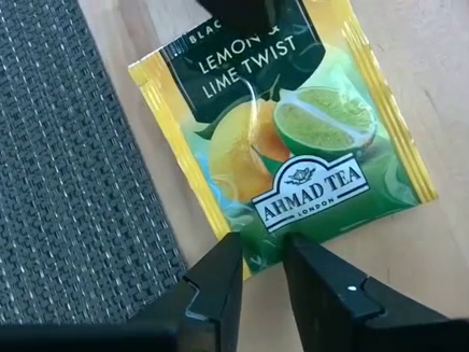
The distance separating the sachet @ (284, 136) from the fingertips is 3.6 cm.
